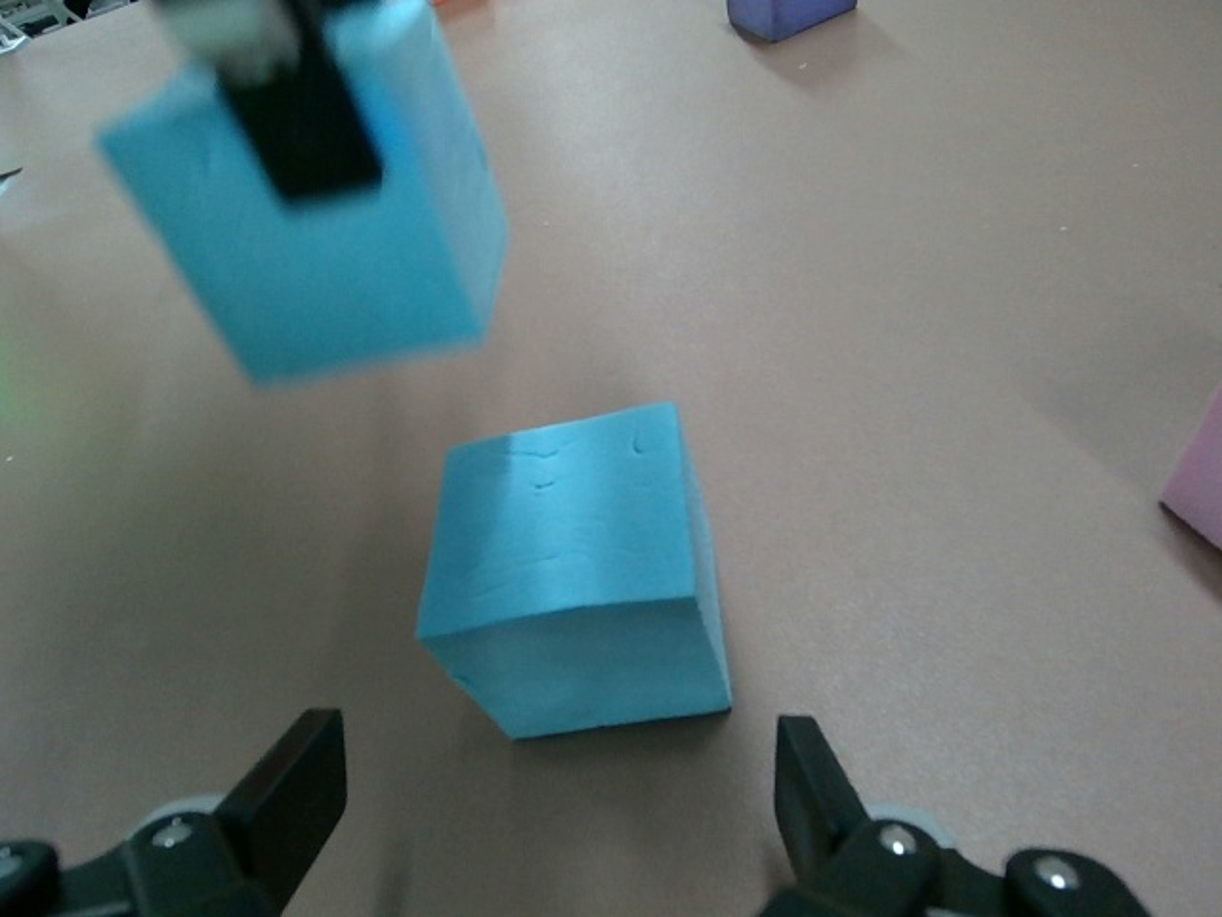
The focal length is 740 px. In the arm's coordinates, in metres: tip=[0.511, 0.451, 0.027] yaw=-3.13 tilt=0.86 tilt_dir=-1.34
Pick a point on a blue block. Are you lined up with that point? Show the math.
Blue block: at (569, 612)
Going straight down, the gripper lands at: (605, 778)
Gap right in the picture ~ 0.007 m (as if seen from straight overhead; perspective puts the point's pixel left of the landing spot)
Gap up in the picture ~ 0.016 m
Picture right, in the arm's axes = (cos(yaw), sin(yaw)) = (cos(-3.13), sin(-3.13)) = (-1.000, -0.012)
Picture up, in the arm's axes = (-sin(yaw), cos(yaw)) = (0.012, -1.000)
Move = gap right * picture right + gap up * picture up = 0.007 * (-1.000, -0.012) + 0.016 * (0.012, -1.000) = (-0.007, -0.016) m
Goal = tip + move = (0.511, 0.451) + (-0.007, -0.016) = (0.504, 0.435) m
Distance to move = sqrt((-0.007)**2 + (-0.016)**2) = 0.017 m
Lined up (within 0.02 m)? 0.017 < 0.02, so yes
